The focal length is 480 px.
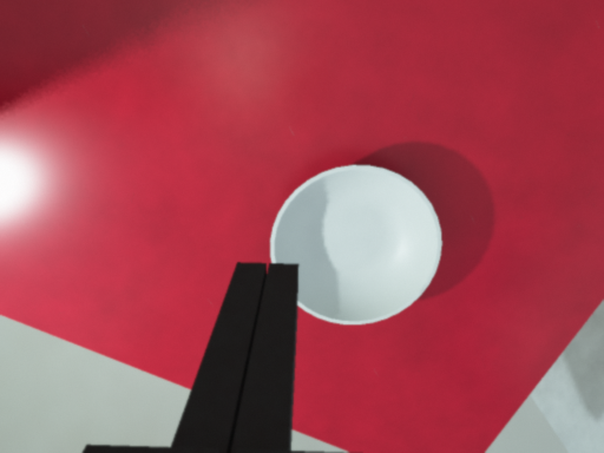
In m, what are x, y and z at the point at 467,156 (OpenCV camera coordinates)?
(0.134, -0.057, 0.386)

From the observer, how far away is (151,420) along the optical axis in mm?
1484

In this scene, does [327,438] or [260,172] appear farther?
[327,438]

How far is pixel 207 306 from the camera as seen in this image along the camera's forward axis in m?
0.432

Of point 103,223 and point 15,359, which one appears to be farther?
point 15,359

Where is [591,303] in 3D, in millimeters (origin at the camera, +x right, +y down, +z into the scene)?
(260, 69, 429)

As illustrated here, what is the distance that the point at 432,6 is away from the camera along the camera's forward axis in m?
0.350

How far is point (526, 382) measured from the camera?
1.500 feet

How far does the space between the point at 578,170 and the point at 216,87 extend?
0.299 meters

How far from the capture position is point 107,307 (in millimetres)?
433

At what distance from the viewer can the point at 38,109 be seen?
0.376 meters

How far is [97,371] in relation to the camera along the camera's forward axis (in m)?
1.425

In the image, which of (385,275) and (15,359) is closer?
(385,275)

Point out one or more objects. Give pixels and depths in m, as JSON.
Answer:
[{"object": "bowl", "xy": [358, 243], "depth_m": 0.407}]

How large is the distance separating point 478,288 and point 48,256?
378 millimetres

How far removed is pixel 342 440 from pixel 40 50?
1.441 ft

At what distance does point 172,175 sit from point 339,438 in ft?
1.001

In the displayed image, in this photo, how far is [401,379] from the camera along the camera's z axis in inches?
17.98
